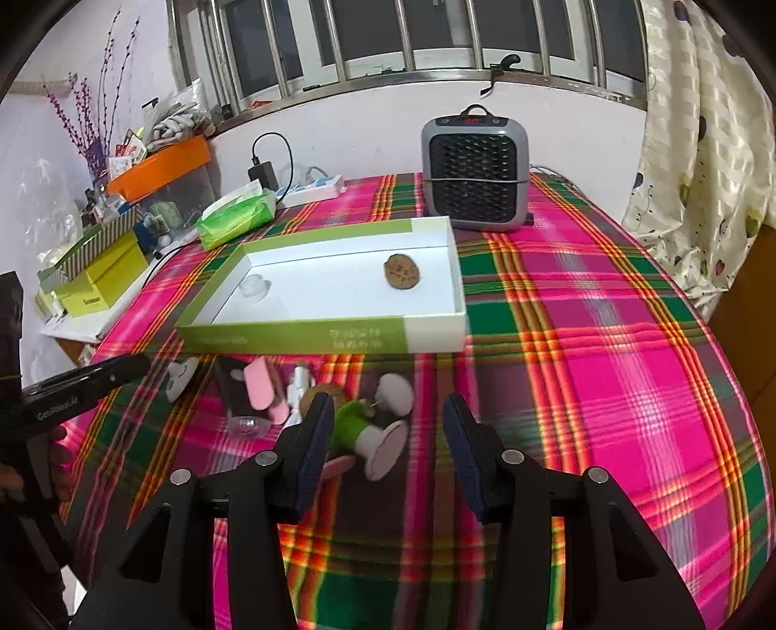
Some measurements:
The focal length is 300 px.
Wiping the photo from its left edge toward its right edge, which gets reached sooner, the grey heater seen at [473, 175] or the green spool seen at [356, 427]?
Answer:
The green spool
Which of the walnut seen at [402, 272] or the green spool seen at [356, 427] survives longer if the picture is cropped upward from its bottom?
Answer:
The walnut
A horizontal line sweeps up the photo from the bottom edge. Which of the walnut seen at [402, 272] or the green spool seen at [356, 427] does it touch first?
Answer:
The green spool
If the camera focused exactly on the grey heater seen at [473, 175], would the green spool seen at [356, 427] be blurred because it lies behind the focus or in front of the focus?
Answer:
In front of the focus
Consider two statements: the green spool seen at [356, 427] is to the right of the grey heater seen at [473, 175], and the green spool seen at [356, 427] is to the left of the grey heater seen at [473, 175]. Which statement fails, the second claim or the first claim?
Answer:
The first claim
